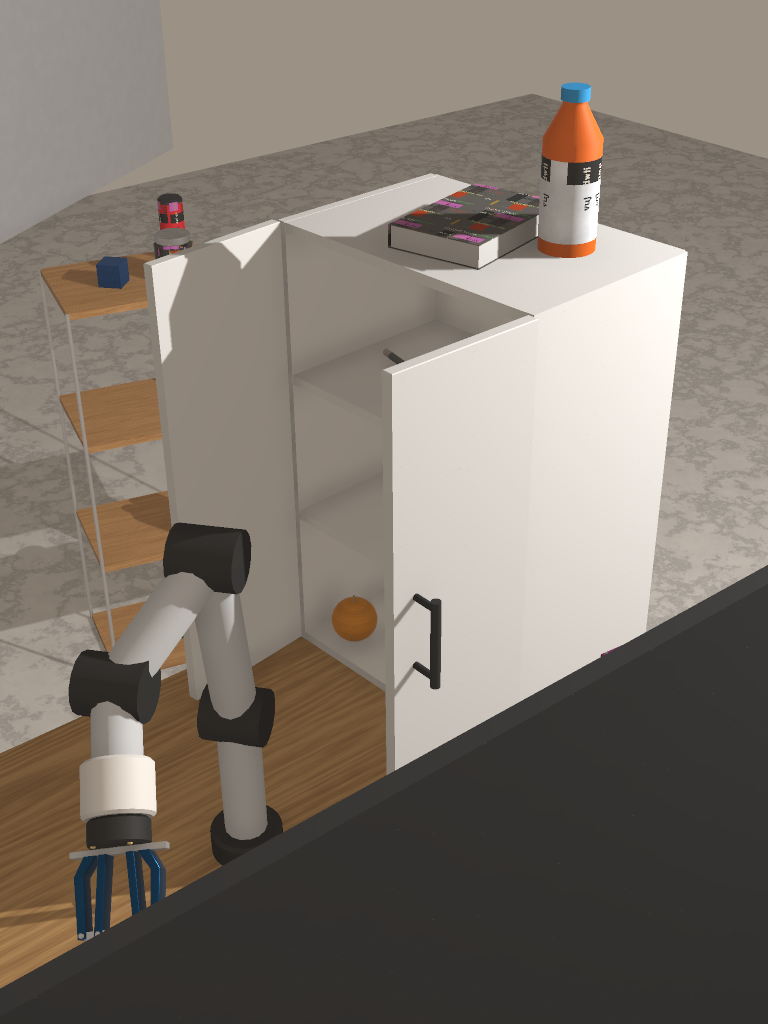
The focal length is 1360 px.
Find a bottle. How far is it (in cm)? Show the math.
Position in the image: (570, 177)
Endpoints: (564, 257), (576, 83)
Span in the image = √((576 - 564)² + (257 - 83)²) = 174 px
Actual span ≈ 17.8 cm
Depth = focal length · actual span / span in the image = 1360 · 17.8 / 174 = 139.1 cm
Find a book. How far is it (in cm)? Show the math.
Position in the image: (469, 226)
Endpoints: (412, 213), (535, 238)
Span in the image = √((535 - 412)² + (238 - 213)²) = 126 px
Actual span ≈ 13.8 cm
Depth = focal length · actual span / span in the image = 1360 · 13.8 / 126 = 149.0 cm
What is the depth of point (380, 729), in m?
1.70
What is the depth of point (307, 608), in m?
1.84
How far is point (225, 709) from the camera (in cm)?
138.7
